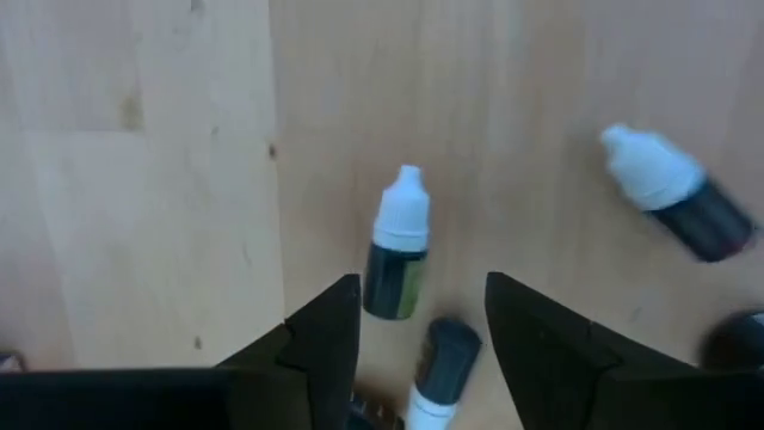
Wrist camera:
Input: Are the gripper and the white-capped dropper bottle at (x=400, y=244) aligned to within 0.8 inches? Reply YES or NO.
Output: YES
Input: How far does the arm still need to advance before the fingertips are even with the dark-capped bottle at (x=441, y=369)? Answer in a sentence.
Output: Ignoring sideways offset, the dark-capped bottle at (x=441, y=369) is ahead of the fingertips along the gripper's axis by 0.3 inches.
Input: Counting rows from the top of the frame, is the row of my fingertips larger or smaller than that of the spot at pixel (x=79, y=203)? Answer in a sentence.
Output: The row number is larger for the fingertips.
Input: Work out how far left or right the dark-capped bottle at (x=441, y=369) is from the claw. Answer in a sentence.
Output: The off-center distance of the dark-capped bottle at (x=441, y=369) from the gripper centerline is 0.3 inches to the right.
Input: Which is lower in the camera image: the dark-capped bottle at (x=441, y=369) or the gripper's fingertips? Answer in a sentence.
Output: In the camera image, the dark-capped bottle at (x=441, y=369) appears lower than the gripper's fingertips.
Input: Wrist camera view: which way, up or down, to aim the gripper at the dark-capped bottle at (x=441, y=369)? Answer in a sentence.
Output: To aim directly at the dark-capped bottle at (x=441, y=369), the end effector must shift, in its own camera frame, down.
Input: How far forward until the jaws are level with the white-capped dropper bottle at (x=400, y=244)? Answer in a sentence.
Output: Moving straight along its axis, the tool tip reaches the level of the white-capped dropper bottle at (x=400, y=244) after 0.4 inches.
